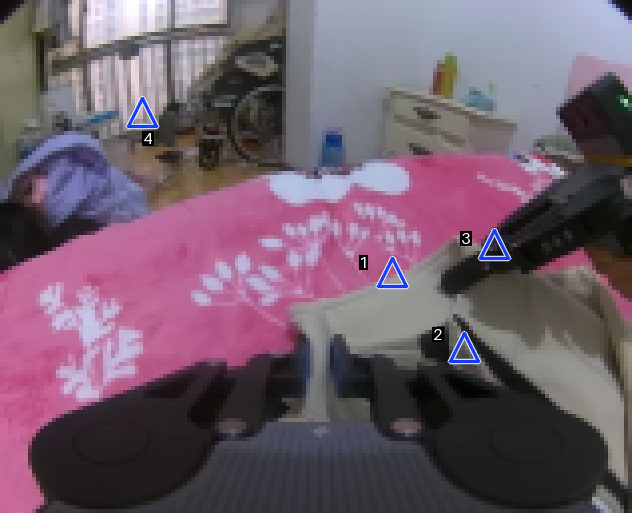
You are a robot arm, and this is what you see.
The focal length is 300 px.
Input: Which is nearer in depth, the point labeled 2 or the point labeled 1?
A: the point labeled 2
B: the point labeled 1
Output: A: the point labeled 2
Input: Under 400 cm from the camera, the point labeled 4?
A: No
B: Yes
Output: B: Yes
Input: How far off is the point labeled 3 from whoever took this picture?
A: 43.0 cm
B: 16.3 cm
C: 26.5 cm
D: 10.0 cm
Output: B: 16.3 cm
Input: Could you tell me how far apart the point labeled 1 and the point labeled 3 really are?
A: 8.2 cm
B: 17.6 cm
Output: A: 8.2 cm
